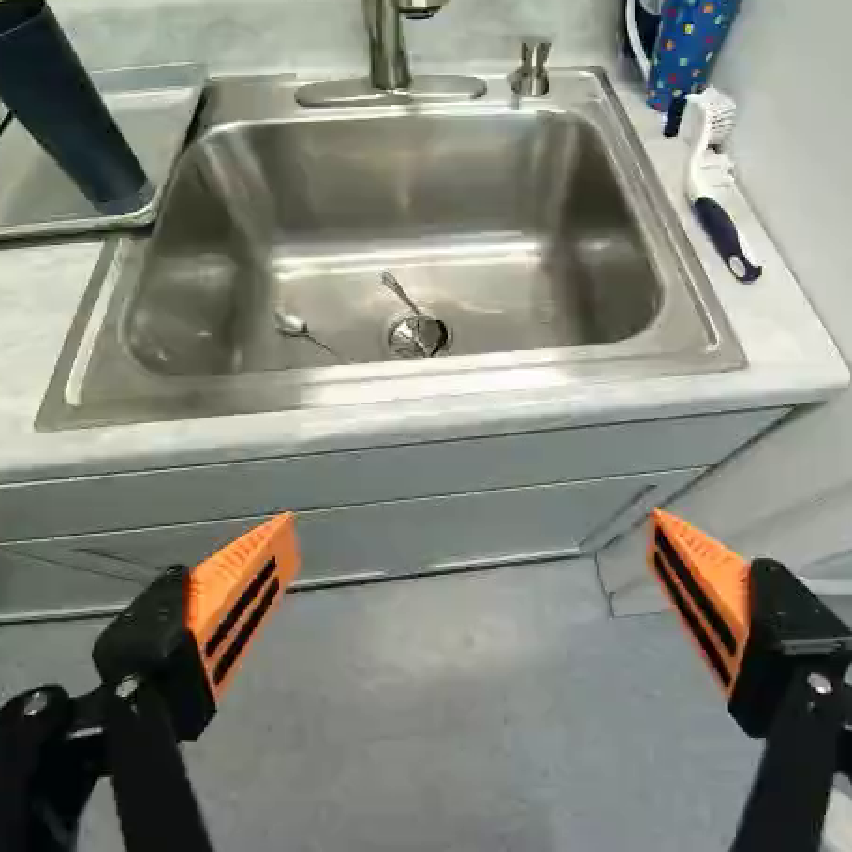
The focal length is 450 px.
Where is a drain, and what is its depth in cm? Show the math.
Position in the image: (416, 336)
Edges: (388, 335), (450, 335)
Size in pixels = 450 - 388 = 62 px
True size ≈ 9.5 cm
Depth = focal length * true size / size in pixels = 450 * 9.5 / 62 = 69.0 cm
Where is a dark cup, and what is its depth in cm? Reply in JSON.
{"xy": [15, 45], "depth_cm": 35.6}
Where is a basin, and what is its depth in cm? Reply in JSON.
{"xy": [519, 223], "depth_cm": 73.2}
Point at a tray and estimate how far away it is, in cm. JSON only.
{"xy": [15, 197], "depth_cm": 51.0}
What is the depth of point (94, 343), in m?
0.408
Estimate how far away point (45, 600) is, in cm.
79.1
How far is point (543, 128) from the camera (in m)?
0.622
